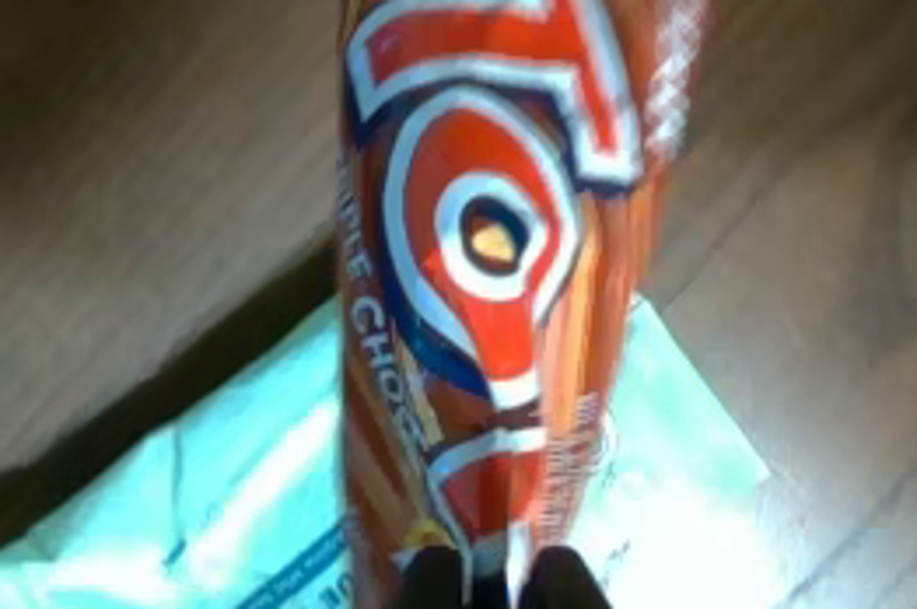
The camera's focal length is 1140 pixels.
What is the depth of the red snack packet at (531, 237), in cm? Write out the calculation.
Actual size ≈ 3.1 cm
Endpoints: (337, 241), (652, 236)
Apparent size = √((652 - 337)² + (241 - 236)²) = 315 px
Depth = focal length × actual size / apparent size = 1140 × 3.1 / 315 = 11.2 cm
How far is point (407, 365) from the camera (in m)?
0.10
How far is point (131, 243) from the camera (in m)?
0.21
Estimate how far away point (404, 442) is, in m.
0.11
